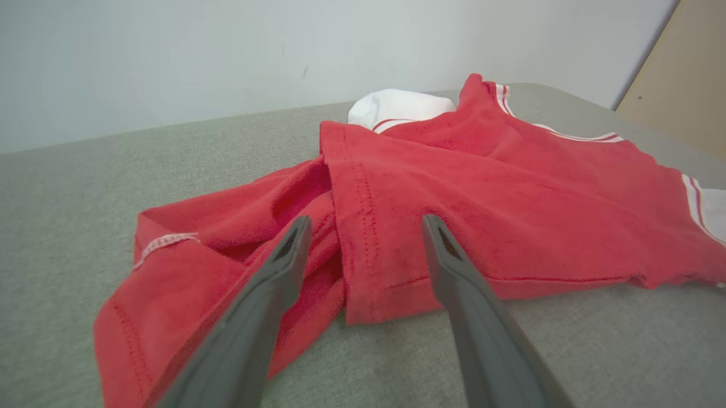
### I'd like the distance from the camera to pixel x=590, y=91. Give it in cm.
94.5

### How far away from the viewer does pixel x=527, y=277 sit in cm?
14.6

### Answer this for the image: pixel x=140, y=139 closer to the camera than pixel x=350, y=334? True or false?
false

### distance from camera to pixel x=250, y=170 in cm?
22.1

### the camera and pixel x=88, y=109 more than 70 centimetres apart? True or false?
false

